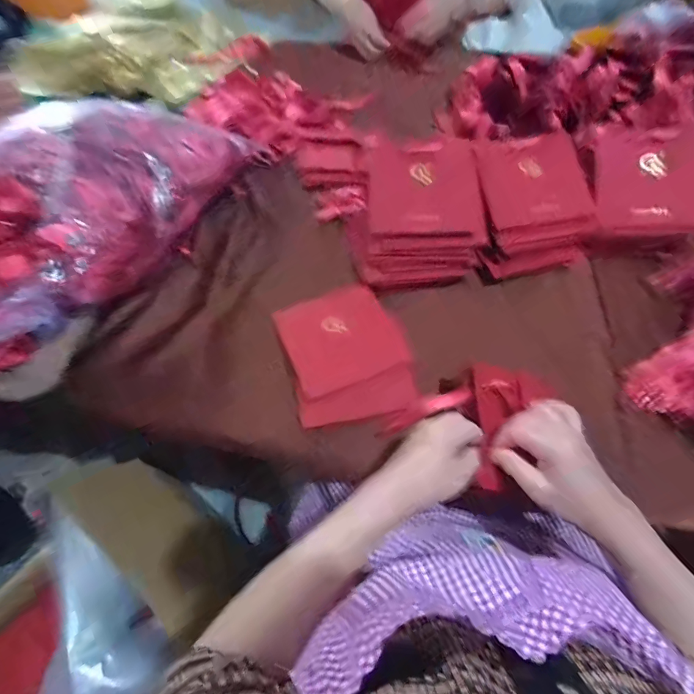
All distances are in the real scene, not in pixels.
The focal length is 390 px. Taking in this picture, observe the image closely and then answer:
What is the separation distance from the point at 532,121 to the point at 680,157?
23.6cm

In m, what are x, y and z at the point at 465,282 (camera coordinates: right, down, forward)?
(0.163, -0.088, 0.539)

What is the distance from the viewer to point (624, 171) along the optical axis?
0.606 meters

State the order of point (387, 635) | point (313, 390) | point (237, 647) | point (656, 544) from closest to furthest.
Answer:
1. point (387, 635)
2. point (237, 647)
3. point (656, 544)
4. point (313, 390)

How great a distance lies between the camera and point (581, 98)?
2.250 feet

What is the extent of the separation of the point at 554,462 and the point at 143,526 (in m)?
0.637

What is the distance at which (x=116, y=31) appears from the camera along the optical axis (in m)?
0.863

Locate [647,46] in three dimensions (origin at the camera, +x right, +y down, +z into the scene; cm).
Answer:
(78.8, -78.6, 102.8)

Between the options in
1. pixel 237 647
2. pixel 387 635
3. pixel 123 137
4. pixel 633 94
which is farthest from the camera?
pixel 633 94

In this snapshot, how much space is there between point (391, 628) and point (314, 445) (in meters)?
0.347

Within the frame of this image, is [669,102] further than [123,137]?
Yes

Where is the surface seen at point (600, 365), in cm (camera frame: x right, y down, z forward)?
(32.9, 2.3, 50.9)

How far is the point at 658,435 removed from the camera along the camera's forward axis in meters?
0.457

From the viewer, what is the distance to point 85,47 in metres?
0.811

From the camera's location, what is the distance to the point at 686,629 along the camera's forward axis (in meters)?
0.297

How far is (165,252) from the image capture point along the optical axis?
0.569m

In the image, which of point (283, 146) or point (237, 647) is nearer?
point (237, 647)

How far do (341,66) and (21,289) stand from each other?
92.6 cm

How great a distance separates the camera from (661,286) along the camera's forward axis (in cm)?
54.4

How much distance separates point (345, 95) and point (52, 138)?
72.8cm

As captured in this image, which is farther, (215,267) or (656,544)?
(215,267)

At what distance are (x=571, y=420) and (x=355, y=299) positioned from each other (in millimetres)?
286

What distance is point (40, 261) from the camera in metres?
0.451
